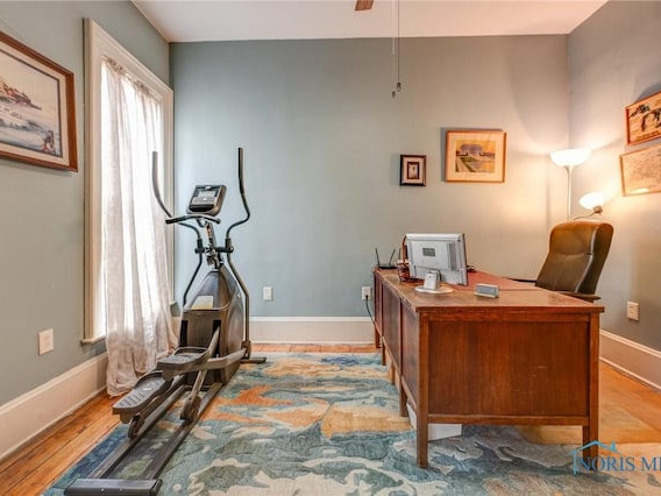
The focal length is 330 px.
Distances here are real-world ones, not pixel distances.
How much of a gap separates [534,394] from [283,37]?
328cm

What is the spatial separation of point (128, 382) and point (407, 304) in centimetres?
190

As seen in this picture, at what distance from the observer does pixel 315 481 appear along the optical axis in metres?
1.35

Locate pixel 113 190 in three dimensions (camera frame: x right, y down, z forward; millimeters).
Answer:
(-1443, -382, 2154)

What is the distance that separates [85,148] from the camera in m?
1.98

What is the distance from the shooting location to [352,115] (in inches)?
121

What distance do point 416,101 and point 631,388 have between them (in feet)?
8.90

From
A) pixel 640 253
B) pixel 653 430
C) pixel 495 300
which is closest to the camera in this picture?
pixel 495 300

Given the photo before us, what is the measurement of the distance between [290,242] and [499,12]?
2.60 m

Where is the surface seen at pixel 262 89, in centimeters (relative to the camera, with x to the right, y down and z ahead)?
(-64, -148, 306)

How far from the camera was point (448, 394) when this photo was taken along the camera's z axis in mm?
1410

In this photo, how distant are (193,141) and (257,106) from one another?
69cm

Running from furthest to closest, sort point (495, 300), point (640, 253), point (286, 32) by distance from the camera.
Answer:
point (286, 32)
point (640, 253)
point (495, 300)

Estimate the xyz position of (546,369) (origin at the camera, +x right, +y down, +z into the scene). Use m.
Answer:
(0.90, 0.51, 1.39)

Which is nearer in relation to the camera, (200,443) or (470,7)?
(200,443)

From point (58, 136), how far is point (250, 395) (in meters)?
1.86

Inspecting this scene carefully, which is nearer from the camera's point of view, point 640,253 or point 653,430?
point 653,430

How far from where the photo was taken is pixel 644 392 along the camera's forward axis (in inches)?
85.2

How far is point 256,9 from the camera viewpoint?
264 cm

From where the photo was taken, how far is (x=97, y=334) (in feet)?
6.72

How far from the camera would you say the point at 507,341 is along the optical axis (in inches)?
55.0

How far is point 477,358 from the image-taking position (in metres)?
1.40

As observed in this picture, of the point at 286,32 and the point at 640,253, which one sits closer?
the point at 640,253
